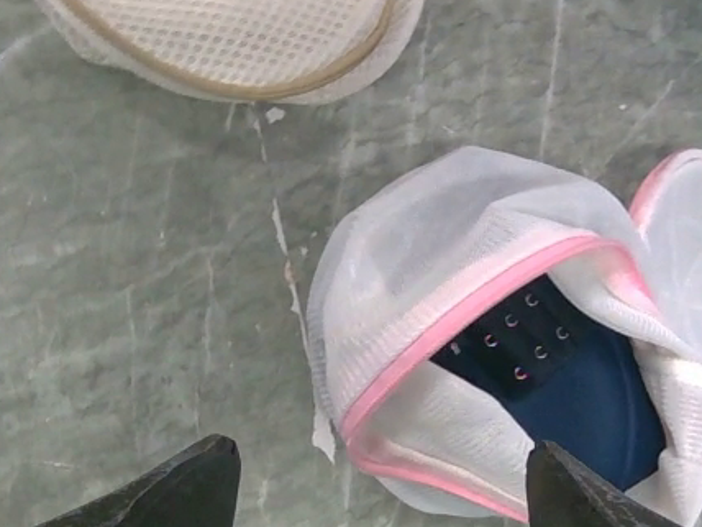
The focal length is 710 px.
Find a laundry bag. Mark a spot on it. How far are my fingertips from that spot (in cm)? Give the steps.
Where the fingertips would meet: pixel (380, 450), depth ≈ 14.9 cm
Laundry bag: pixel (287, 35), depth ≈ 27.3 cm
Forward = object depth - fingertip depth = 27.3 - 14.9 = 12.4 cm
Right of the fingertips ≈ -4.1 cm
Down from the fingertips ≈ -14.6 cm
Distance = sqrt(forward^2 + right^2 + down^2) = sqrt(12.4^2 + (-4.1)^2 + (-14.6)^2) = 19.6 cm
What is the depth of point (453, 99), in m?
0.347
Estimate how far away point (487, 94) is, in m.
0.357
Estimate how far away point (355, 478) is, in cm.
30.9
